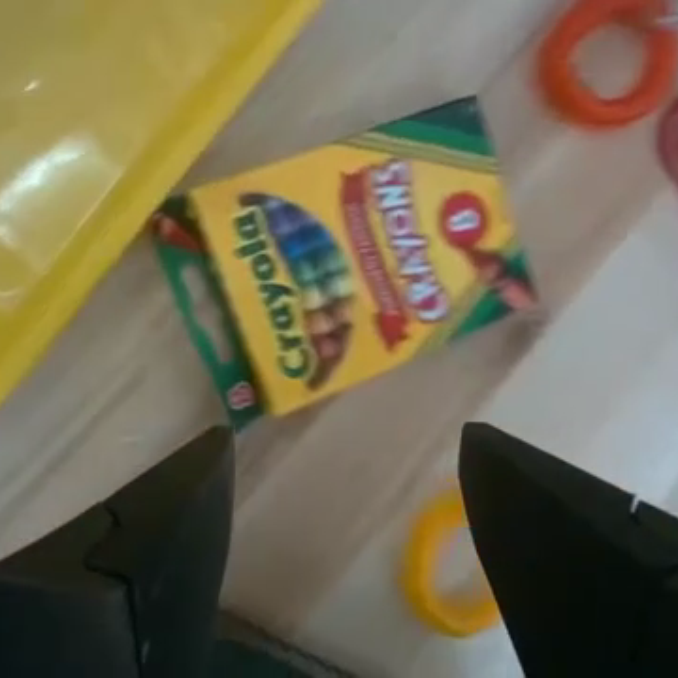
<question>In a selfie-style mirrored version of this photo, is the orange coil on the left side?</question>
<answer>yes</answer>
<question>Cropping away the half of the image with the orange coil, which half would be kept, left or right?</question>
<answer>left</answer>
